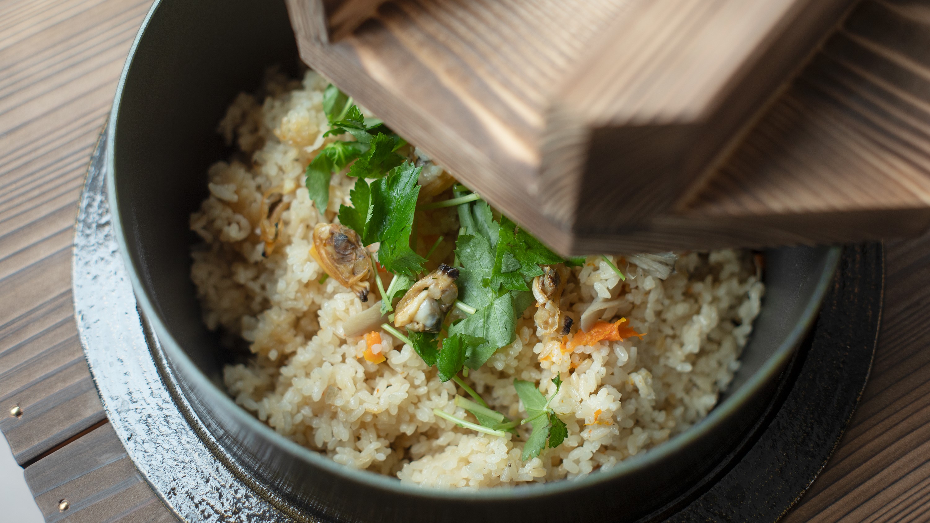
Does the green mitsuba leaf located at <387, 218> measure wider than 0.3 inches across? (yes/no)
yes

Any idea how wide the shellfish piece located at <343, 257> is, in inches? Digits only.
0.5

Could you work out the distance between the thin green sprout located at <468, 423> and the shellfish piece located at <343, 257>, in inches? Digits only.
2.2

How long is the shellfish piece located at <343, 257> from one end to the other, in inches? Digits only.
1.0

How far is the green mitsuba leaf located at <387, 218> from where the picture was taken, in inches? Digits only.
8.6

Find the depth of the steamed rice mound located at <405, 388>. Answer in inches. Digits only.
8.8

